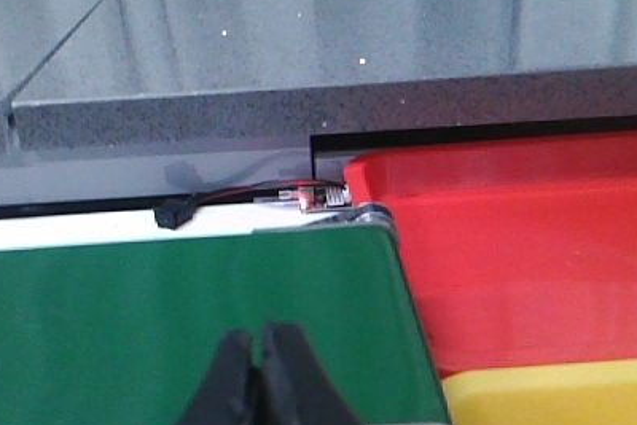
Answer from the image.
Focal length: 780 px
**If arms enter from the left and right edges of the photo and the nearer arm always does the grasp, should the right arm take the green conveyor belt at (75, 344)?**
No.

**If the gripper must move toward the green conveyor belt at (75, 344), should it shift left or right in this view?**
Left.

